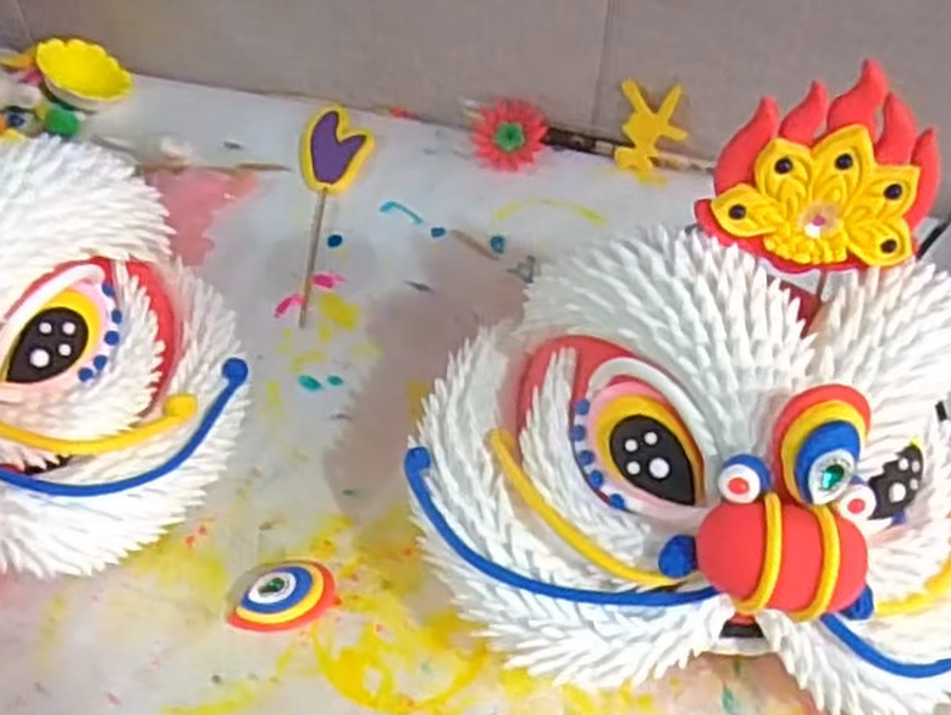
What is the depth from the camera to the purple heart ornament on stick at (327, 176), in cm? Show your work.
Edges: (371, 132), (298, 322)
True span across the line of sight ≈ 12.1 cm
Apparent span = √((371 - 298)² + (322 - 132)²) = 204 px
Focal length ≈ 970 px
Distance from the camera = focal length · true span / apparent span = 970 · 12.1 / 204 = 57.5 cm
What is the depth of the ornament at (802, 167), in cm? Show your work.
Edges: (695, 202), (934, 202)
True span across the line of sight ≈ 8.3 cm
Apparent span = 934 - 695 = 239 px
Distance from the camera = focal length · true span / apparent span = 970 · 8.3 / 239 = 33.7 cm
